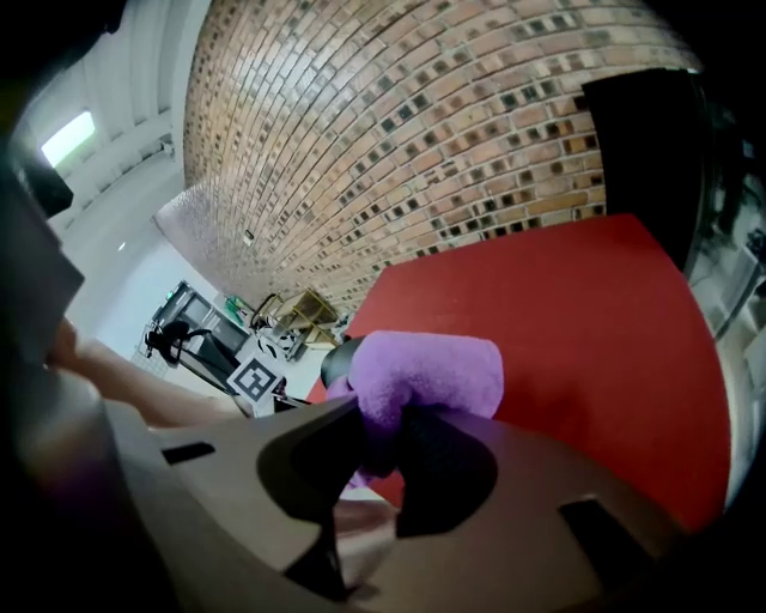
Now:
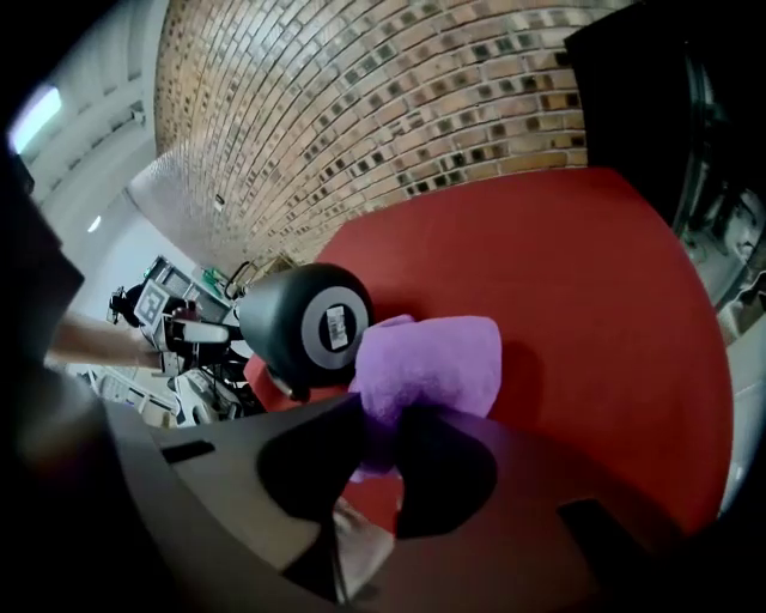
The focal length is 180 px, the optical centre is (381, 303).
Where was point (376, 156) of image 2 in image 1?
[411, 202]
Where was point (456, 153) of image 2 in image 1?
[487, 199]
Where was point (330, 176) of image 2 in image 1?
[365, 220]
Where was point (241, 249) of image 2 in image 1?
[267, 281]
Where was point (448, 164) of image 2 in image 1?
[479, 209]
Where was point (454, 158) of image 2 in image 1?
[485, 204]
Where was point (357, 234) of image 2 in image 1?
[404, 282]
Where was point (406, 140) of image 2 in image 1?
[440, 188]
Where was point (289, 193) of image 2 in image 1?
[322, 233]
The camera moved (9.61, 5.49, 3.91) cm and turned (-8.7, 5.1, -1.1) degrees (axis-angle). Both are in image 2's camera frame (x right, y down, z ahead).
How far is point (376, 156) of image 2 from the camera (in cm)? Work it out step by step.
Match in image 1: (411, 202)
Lens distortion: too large to triangulate
Estimated depth ≈ 58.8 cm
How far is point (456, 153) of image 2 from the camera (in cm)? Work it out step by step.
Match in image 1: (487, 199)
Lens distortion: too large to triangulate
Estimated depth ≈ 48.3 cm
